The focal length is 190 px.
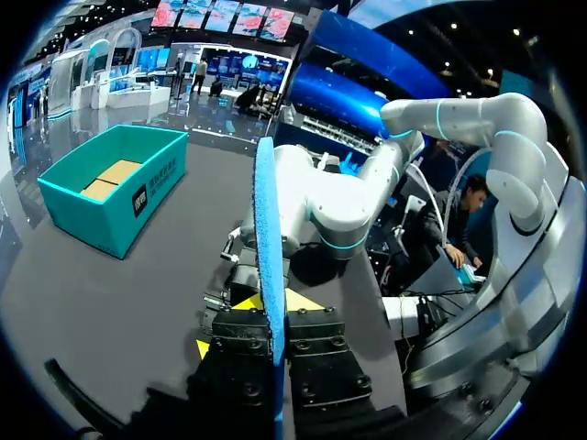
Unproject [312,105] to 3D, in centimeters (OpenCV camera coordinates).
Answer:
(26.1, -118.0, 176.3)

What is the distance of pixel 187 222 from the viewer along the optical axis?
0.423 metres

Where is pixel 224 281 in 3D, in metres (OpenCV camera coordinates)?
(-0.121, 0.120, 0.347)

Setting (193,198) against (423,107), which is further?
(193,198)

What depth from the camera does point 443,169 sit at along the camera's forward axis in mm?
3619

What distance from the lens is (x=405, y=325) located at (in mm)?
620

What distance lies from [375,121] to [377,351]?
7.083ft

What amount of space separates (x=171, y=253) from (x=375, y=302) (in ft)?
1.590

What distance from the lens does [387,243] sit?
192.4 cm

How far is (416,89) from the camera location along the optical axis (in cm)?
142.6

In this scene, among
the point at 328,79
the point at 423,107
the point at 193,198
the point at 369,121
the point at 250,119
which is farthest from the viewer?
the point at 250,119

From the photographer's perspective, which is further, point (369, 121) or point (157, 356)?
point (369, 121)

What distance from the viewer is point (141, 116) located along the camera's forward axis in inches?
109.86

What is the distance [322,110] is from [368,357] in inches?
82.48

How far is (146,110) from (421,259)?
5352mm

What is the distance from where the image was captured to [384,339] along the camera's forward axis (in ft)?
1.104

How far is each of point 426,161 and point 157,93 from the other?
7406mm

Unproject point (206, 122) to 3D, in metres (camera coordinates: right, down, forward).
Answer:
(-1.681, -2.031, 3.456)

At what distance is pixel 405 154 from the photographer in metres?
0.422

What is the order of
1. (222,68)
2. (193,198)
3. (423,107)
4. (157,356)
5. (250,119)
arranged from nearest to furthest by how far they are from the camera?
(157,356), (423,107), (193,198), (250,119), (222,68)

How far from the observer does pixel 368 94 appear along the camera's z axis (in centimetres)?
163.1

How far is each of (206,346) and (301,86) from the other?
6.842 feet

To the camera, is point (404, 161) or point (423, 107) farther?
point (404, 161)
